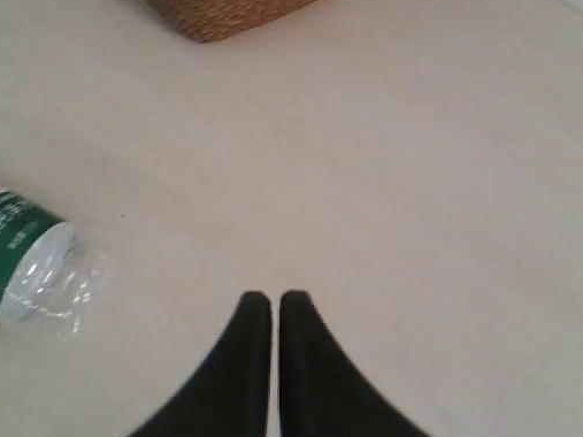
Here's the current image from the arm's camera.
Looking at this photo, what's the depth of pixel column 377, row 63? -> 42.5 centimeters
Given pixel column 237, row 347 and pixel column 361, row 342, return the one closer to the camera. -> pixel column 237, row 347
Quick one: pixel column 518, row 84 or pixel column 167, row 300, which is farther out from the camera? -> pixel column 518, row 84
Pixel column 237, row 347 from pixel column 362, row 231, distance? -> 29.9 centimeters
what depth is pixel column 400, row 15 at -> 44.1 centimeters
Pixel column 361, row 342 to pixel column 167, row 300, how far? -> 12.4 centimeters
